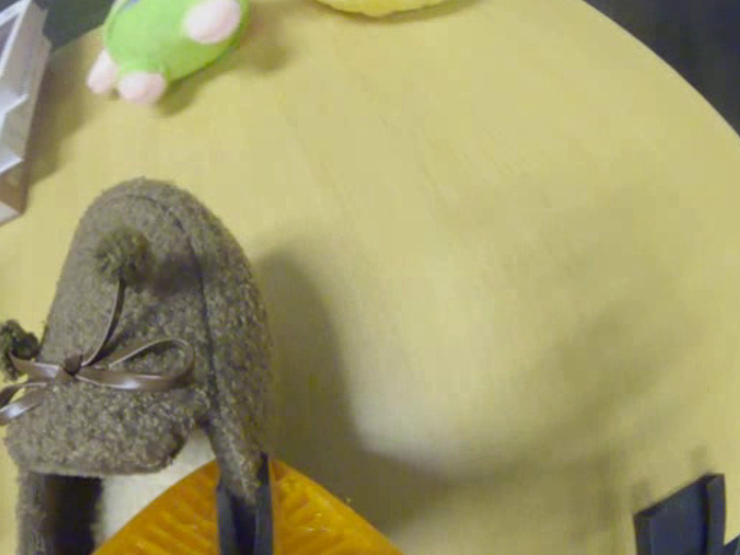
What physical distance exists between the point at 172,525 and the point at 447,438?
0.18m

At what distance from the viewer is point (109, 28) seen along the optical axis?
12.29 inches

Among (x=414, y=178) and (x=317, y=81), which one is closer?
(x=414, y=178)

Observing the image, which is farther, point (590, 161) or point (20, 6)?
point (20, 6)

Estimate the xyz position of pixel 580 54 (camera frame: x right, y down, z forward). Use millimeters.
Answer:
(192, -210, 333)

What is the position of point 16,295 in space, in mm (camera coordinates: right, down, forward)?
(-292, 17, 317)

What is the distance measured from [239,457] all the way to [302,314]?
16.3cm

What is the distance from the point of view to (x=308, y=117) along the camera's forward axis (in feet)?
1.12

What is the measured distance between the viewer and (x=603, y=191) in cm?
29.1

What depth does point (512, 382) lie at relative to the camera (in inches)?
9.93

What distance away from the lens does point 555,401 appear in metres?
0.24

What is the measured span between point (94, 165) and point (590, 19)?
1.608 feet

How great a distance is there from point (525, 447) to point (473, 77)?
0.30 metres

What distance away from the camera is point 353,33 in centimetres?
37.4

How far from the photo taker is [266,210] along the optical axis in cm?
31.5

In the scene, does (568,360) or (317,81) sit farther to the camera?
(317,81)

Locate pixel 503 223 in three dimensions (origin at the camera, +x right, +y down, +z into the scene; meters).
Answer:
(0.086, -0.038, 0.291)

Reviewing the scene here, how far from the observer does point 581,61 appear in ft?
1.08

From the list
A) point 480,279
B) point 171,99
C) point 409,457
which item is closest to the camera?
point 409,457

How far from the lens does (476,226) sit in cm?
29.3

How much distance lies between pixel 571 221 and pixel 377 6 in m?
0.27

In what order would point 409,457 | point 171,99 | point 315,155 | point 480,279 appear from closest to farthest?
point 409,457 → point 480,279 → point 315,155 → point 171,99

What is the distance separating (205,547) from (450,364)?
19.0 cm
